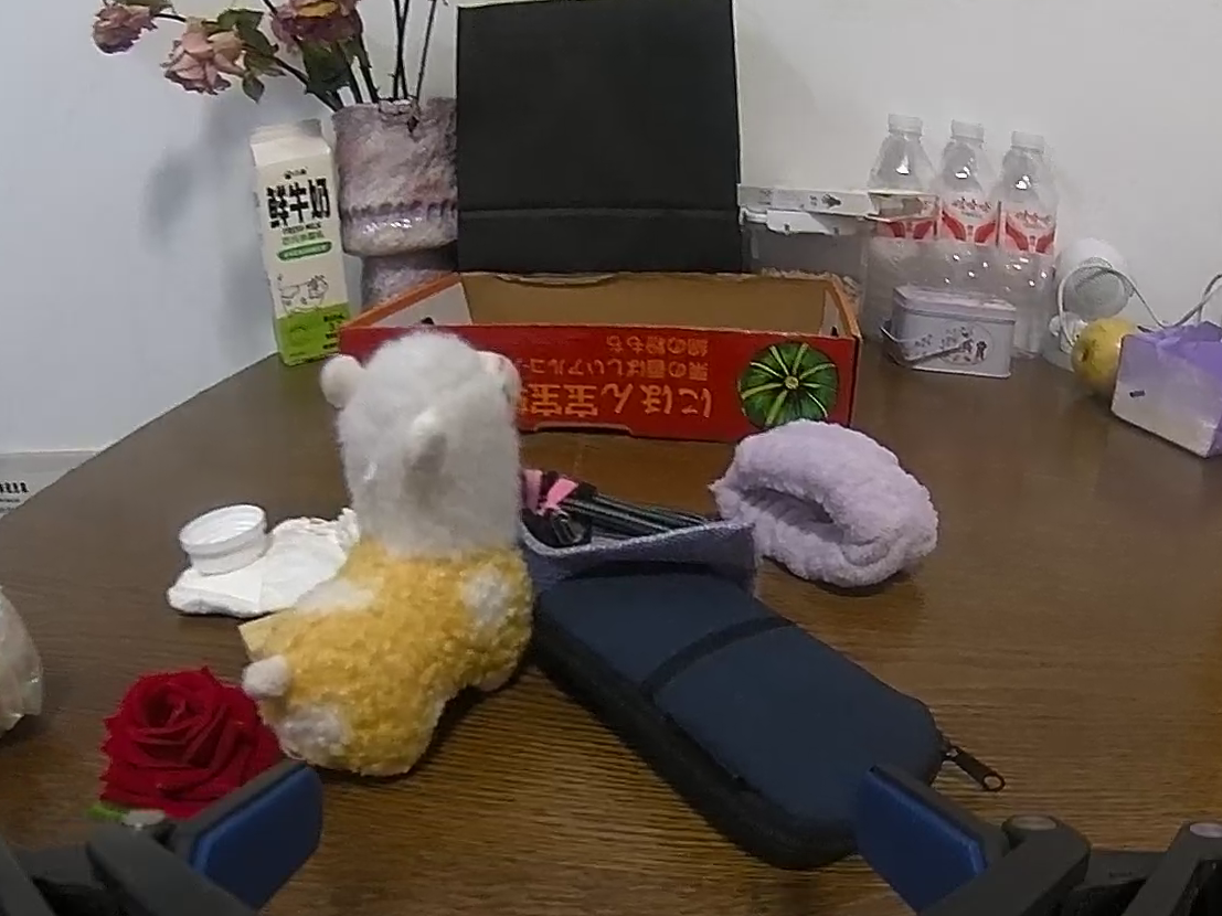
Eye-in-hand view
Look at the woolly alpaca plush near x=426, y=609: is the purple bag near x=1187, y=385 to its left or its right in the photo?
Right.
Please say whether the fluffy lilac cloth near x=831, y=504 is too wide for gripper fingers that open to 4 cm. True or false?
True.
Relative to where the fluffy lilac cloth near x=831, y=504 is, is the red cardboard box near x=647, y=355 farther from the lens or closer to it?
Farther.
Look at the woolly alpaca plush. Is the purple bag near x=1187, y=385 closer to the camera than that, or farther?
Farther.
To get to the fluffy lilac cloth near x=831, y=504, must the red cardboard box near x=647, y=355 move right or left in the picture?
Right.
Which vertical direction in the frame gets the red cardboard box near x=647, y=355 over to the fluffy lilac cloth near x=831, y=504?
Down.
